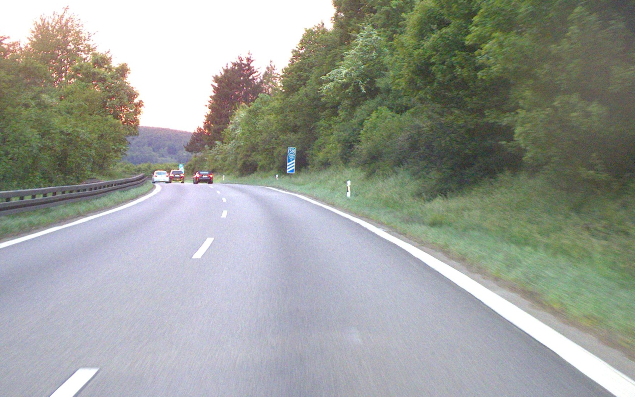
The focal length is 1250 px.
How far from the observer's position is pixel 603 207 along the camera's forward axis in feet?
85.5

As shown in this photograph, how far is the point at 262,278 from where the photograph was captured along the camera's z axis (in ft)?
55.7

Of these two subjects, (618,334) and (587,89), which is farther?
(587,89)

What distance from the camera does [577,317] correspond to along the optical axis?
41.4 ft

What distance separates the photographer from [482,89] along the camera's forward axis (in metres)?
37.2

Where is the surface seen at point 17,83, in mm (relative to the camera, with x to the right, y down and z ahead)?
(-13933, -5294, 57904)

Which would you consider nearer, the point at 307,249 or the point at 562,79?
the point at 307,249

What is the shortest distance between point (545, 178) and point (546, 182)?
2.35 meters

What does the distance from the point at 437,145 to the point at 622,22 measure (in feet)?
92.6

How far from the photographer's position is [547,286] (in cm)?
1487

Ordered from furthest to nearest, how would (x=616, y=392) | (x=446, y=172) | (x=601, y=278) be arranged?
(x=446, y=172), (x=601, y=278), (x=616, y=392)

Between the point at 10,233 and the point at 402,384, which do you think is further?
the point at 10,233

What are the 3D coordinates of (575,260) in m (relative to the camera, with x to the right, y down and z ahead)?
(3.56, 0.85, 17.19)

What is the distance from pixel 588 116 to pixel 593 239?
4.21 metres

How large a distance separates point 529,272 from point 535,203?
14.5 meters

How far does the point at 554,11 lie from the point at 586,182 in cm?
684

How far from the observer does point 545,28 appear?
81.0 feet

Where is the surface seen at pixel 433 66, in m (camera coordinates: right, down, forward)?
(3.63, -4.11, 39.07)

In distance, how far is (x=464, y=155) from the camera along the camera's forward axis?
42.1 metres

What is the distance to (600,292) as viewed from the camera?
44.8ft

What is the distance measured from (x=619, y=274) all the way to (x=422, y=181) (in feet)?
108

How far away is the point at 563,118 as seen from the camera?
89.1ft

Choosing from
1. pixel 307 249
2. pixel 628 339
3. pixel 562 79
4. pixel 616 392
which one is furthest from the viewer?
pixel 562 79
